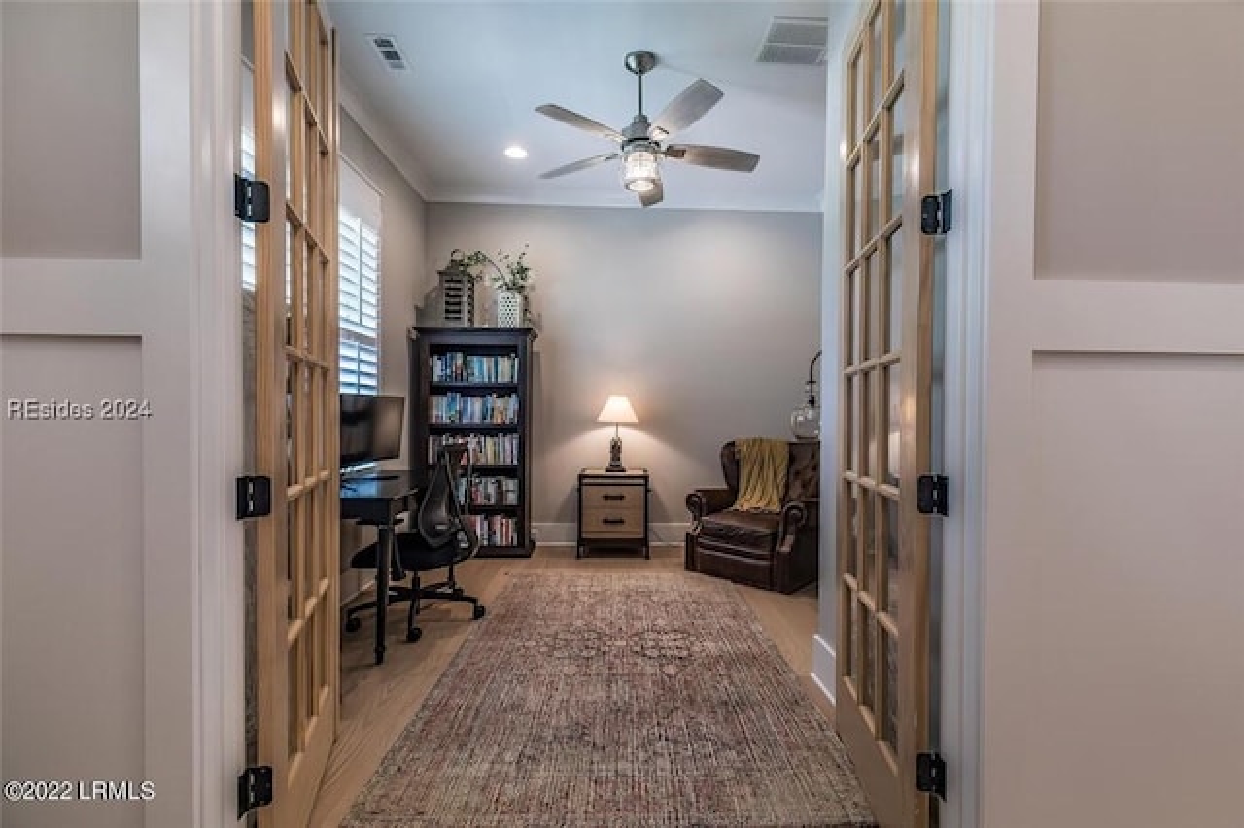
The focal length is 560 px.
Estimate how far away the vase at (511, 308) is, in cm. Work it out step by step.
Opposite edges: (511, 289), (511, 328)
Real size ~ 30.7 cm
Size in the image = 328 - 289 = 39 px
Distance = focal length * real size / size in the image = 560 * 30.7 / 39 = 440.8 cm
